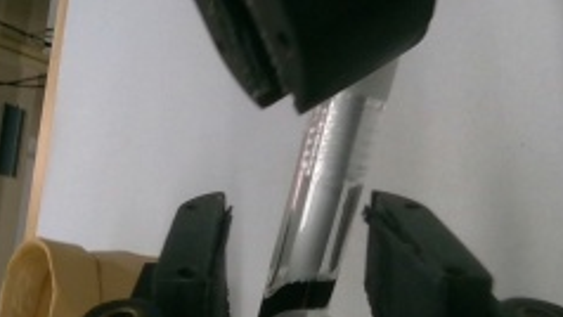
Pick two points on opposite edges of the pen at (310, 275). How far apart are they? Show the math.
True size ≈ 1.2 cm
Endpoints: (270, 265), (334, 281)
Size in the image = √((334 − 270)² + (281 − 265)²) = 66 px
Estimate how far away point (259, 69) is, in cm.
8.1
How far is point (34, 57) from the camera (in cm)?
156.7
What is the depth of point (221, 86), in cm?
26.6
